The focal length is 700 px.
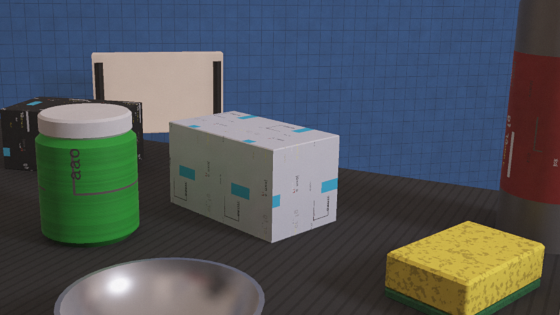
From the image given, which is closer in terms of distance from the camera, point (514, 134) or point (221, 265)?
point (221, 265)

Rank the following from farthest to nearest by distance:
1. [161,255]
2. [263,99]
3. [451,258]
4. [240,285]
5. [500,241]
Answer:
[263,99] → [161,255] → [500,241] → [451,258] → [240,285]

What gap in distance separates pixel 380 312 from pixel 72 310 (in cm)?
18.6

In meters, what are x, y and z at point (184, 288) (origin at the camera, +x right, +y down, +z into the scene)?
(-0.058, 0.080, 0.427)

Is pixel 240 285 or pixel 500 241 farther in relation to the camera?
pixel 500 241

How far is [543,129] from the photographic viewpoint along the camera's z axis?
0.516m

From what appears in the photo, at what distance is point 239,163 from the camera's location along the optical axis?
1.819ft

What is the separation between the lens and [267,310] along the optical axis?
0.436 meters

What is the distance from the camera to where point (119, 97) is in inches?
88.62

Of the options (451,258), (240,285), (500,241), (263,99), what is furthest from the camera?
(263,99)

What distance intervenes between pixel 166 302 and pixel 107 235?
12.4cm

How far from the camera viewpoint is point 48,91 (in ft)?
8.726

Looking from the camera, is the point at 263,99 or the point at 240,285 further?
the point at 263,99

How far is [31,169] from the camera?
72.1 cm

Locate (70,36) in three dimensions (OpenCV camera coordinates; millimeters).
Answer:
(-792, -457, 2629)

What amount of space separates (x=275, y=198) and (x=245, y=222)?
0.041 meters

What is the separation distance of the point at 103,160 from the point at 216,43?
2.315 metres

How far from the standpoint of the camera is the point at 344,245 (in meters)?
0.544

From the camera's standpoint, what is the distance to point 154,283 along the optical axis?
0.427m

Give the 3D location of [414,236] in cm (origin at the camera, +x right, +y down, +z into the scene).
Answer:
(10.9, 6.4, 56.5)

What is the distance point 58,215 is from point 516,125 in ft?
1.160

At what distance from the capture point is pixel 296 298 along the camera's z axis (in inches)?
17.86

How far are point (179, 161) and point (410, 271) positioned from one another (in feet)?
0.830
